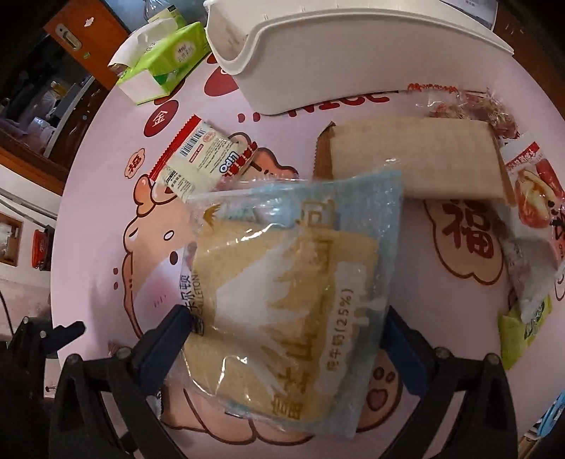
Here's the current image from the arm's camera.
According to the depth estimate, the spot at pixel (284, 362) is 8.7 centimeters from the camera.
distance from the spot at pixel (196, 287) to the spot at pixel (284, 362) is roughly 5.5 centimeters
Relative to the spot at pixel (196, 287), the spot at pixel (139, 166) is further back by 8.6 centimeters.
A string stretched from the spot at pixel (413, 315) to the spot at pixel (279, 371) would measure 8.1 centimeters.
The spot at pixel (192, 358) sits 9.9 centimeters from the camera.
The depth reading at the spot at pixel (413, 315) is 10.4 centimeters.
